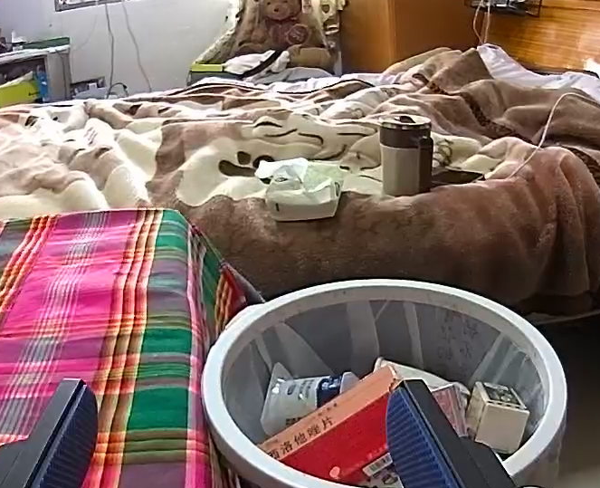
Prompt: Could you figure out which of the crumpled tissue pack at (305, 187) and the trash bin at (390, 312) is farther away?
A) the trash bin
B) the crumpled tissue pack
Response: B

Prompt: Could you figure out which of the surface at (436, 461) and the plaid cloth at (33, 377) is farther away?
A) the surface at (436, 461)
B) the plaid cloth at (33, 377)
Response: B

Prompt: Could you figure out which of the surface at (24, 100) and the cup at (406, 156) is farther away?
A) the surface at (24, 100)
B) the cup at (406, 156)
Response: A

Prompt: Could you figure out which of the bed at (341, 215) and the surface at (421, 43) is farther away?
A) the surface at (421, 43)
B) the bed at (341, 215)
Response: A

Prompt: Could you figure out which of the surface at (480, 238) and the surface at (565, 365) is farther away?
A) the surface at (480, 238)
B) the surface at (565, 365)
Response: B

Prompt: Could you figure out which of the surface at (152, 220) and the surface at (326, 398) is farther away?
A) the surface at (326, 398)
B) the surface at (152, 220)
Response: B

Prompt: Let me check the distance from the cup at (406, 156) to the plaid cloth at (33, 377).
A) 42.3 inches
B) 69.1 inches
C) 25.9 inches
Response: C

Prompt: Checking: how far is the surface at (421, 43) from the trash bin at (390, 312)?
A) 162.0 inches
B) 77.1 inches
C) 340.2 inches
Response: B

